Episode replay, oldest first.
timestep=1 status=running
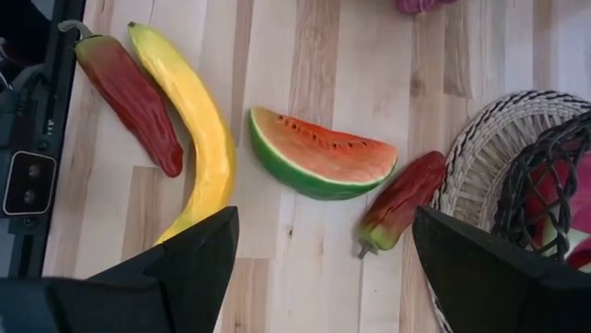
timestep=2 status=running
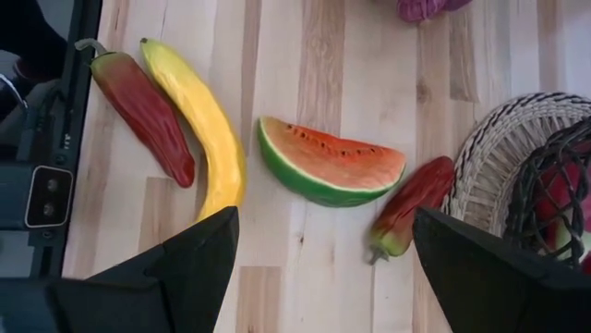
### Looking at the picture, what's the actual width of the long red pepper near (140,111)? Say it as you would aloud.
thirty-seven millimetres

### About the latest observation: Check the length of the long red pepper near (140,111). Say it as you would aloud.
one hundred fifty-five millimetres

